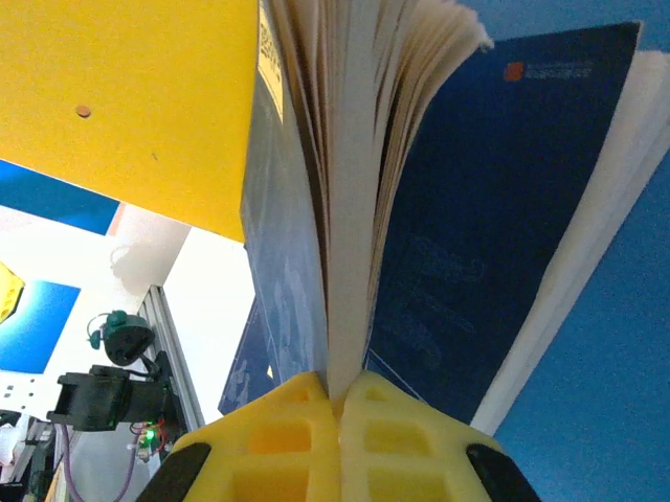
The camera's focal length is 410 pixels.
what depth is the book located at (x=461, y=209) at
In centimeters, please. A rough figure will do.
14 cm
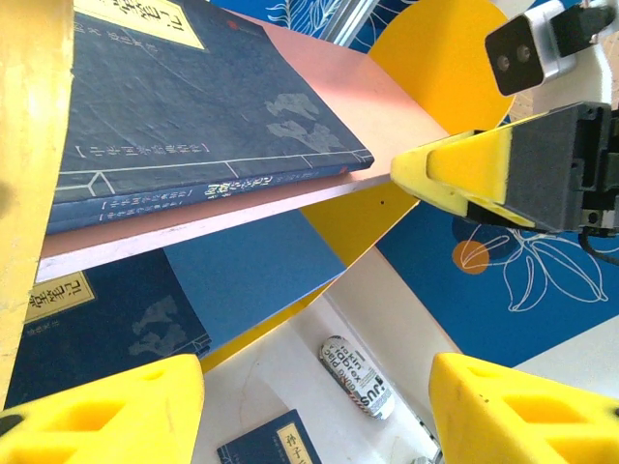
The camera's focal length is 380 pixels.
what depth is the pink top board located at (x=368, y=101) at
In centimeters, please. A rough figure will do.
38 cm
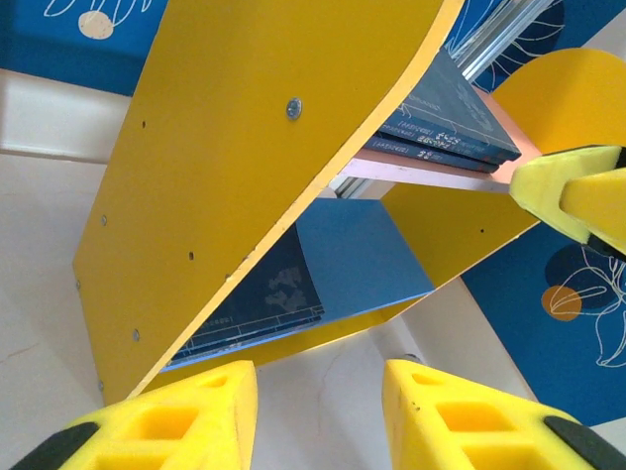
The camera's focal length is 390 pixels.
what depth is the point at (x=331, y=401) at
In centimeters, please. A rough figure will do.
59 cm
